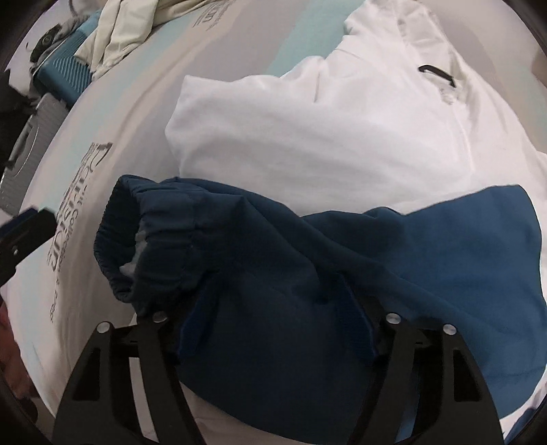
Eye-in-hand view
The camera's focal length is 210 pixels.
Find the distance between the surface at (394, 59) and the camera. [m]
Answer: The camera is 0.161 m from the surface at (394, 59).
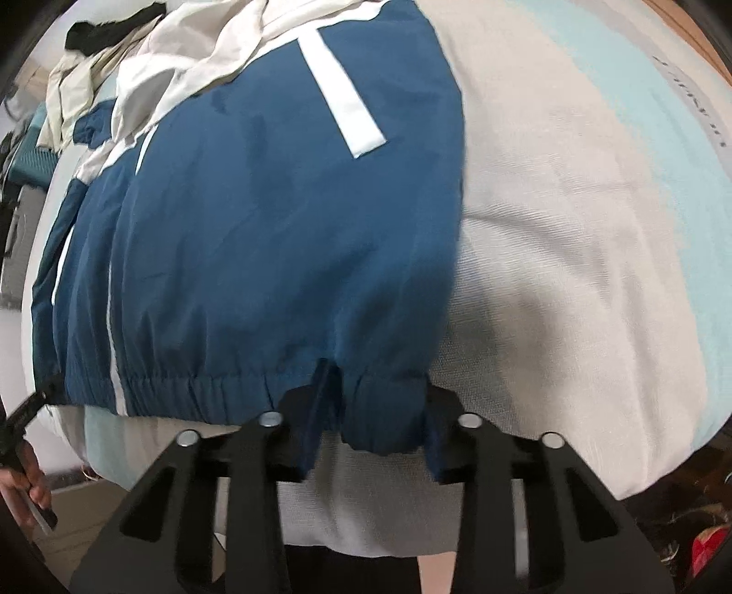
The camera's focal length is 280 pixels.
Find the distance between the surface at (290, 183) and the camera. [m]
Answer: The camera is 0.144 m from the surface at (290, 183).
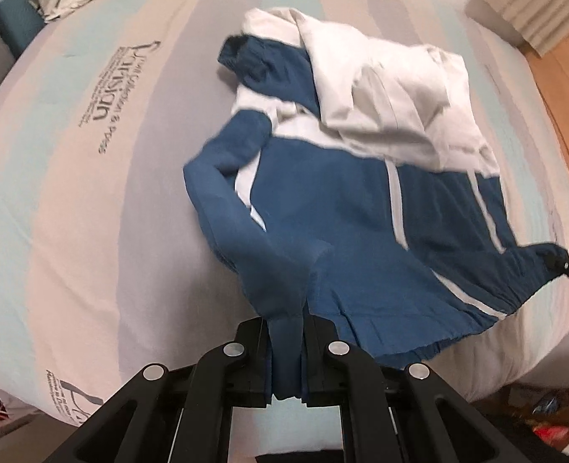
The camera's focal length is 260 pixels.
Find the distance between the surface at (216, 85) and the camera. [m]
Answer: The camera is 0.322 m from the surface at (216, 85).
